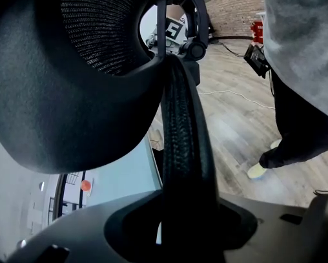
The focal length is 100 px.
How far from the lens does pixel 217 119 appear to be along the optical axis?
1.067 metres

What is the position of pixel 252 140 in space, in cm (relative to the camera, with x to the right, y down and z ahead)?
(82.7, 6.7, 69.9)

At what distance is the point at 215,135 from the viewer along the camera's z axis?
38.73 inches

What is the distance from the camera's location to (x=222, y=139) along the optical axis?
91.0cm

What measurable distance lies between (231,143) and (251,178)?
38.1cm

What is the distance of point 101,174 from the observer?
1.884 feet

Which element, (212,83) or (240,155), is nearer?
(240,155)

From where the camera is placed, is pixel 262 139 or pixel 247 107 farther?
pixel 247 107

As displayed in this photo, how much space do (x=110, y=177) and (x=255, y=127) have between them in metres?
1.267

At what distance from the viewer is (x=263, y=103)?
757 mm

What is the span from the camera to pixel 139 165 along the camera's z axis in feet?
1.141

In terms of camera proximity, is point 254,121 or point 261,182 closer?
point 261,182

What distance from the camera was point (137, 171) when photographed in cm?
33.8

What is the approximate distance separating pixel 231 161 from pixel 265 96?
0.916m

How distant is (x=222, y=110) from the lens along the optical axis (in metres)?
1.077

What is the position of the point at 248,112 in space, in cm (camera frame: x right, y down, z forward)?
(92.2, -24.5, 84.7)

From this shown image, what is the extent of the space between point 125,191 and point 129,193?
0.032m
